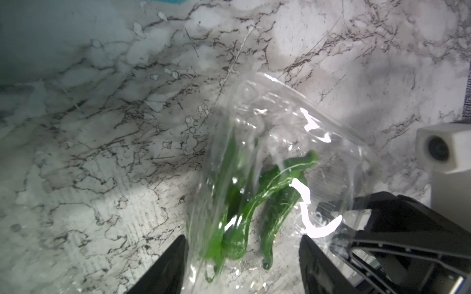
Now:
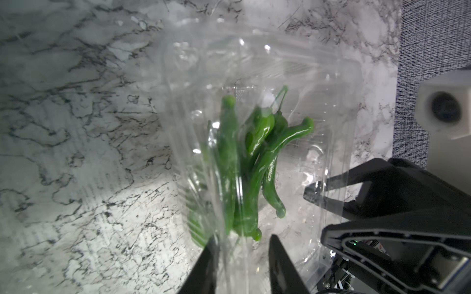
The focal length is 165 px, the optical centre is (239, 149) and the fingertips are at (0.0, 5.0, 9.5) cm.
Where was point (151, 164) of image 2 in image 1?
[183, 202]
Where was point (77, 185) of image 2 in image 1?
[123, 224]
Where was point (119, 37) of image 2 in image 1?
[154, 90]
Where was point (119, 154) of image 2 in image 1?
[155, 195]
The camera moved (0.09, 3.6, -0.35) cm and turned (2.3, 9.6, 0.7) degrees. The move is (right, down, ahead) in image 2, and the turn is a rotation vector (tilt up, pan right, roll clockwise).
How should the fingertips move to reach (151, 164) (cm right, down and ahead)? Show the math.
In image 1: (183, 202)
Lens distortion: small
With the camera's turn undone = (183, 202) rotated by (-2.3, -9.6, -0.7) degrees = (150, 215)
Parallax in y = 215 − 164 = 51 px
Pixels from centre = 215 − 149 = 66 px
Depth = (focal length × move down − pixels from centre × move ahead) / parallax = (165 × 3.6 − 66 × (-0.35)) / 51 = (594 − (-23.1)) / 51 = 617.1 / 51 = 12.1 cm
Right of the camera = (x − centre x) × depth / focal length = (151 − 239) × 12.1 / 165 = -6.5 cm
Down from the camera = (y − centre y) × depth / focal length = (164 − 149) × 12.1 / 165 = 1.1 cm
Offset = (right, down, depth) − fingertips = (-6.5, 1.1, 12.1) − (0.0, 5.0, 9.5) = (-6.5, -3.9, 2.6) cm
Would the fingertips close on that exact spot? no
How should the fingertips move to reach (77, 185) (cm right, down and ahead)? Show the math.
In image 1: (123, 224)
Lens distortion: small
With the camera's turn undone = (123, 224) rotated by (-2.3, -9.6, -0.7) degrees = (74, 246)
Parallax in y = 246 − 185 = 61 px
Pixels from centre = 246 − 149 = 97 px
Depth = (focal length × move down − pixels from centre × move ahead) / parallax = (165 × 3.6 − 97 × (-0.35)) / 61 = (594 − (-33.95)) / 61 = 627.95 / 61 = 10.3 cm
Right of the camera ≈ -10.2 cm
Down from the camera ≈ 2.1 cm
Offset = (right, down, depth) − fingertips = (-10.2, 2.1, 10.3) − (0.0, 5.0, 9.5) = (-10.2, -2.9, 0.8) cm
Would the fingertips close on that exact spot? no
